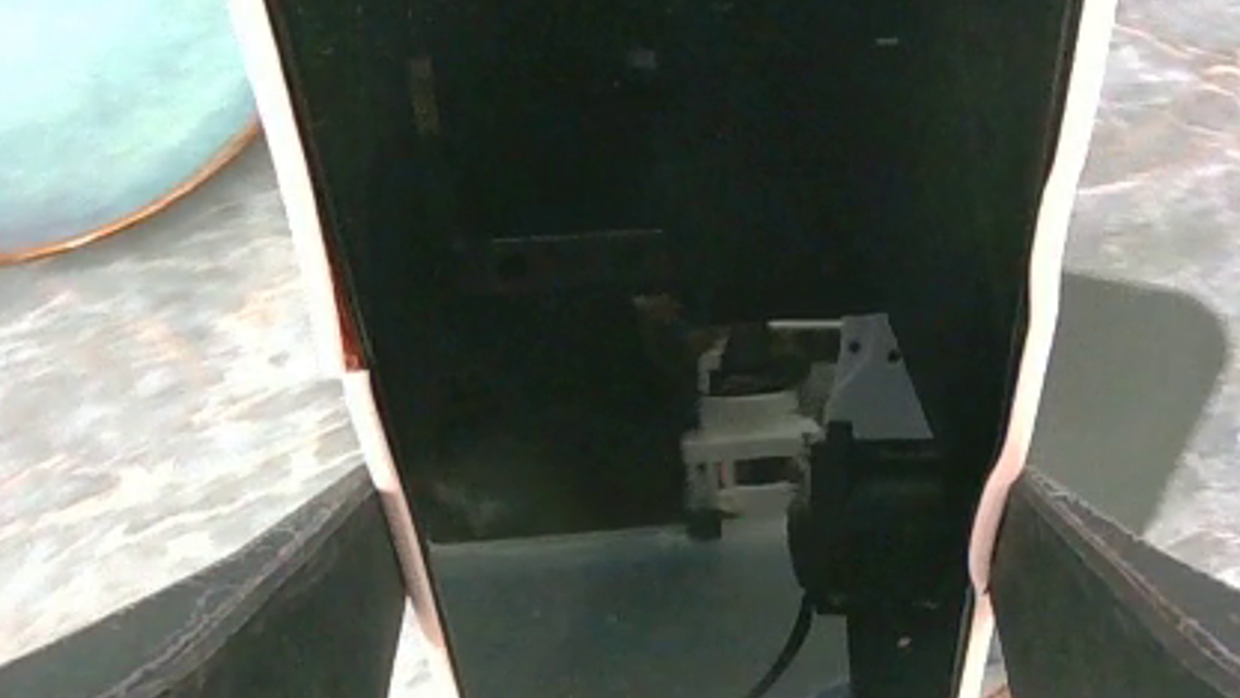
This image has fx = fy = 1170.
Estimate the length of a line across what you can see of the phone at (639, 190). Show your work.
Physical span ≈ 7.4 cm
Opposite edges: (281, 190), (1071, 190)
Span in the image = 1071 - 281 = 790 px
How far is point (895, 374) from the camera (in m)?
0.126
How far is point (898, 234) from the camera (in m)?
0.115
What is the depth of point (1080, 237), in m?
0.359
